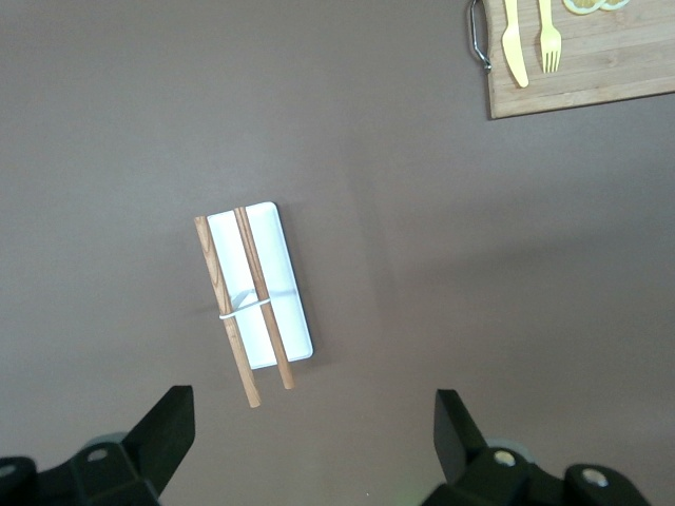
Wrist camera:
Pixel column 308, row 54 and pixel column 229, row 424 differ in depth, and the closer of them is pixel column 308, row 54.
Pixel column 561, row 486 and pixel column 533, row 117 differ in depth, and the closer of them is pixel column 561, row 486.
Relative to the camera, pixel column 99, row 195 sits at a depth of 58.9 centimetres.
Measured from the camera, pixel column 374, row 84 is 55.9 centimetres away.
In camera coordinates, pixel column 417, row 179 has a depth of 57.9 centimetres.
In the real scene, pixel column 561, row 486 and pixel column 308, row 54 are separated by 57.1 centimetres, point to point.
